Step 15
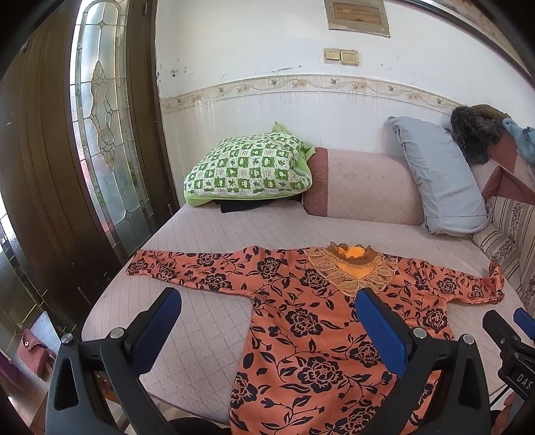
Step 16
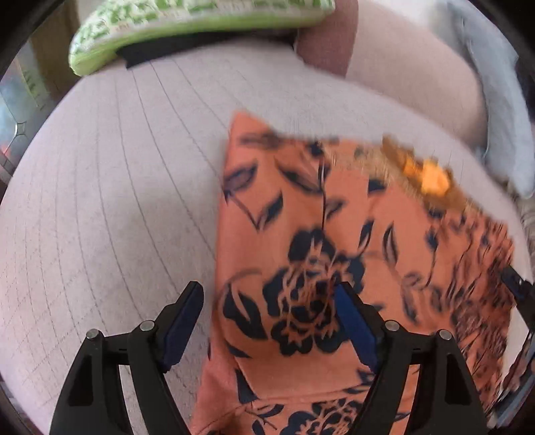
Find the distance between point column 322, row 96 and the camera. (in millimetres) Approximately 246 millimetres
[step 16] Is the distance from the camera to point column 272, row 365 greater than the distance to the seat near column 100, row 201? No
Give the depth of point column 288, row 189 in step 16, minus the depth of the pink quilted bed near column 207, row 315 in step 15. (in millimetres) -281 millimetres
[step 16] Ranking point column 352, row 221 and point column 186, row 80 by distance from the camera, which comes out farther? Point column 186, row 80
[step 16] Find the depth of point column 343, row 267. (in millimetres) Approximately 126 millimetres
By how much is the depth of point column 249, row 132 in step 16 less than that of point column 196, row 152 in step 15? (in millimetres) 1031 millimetres
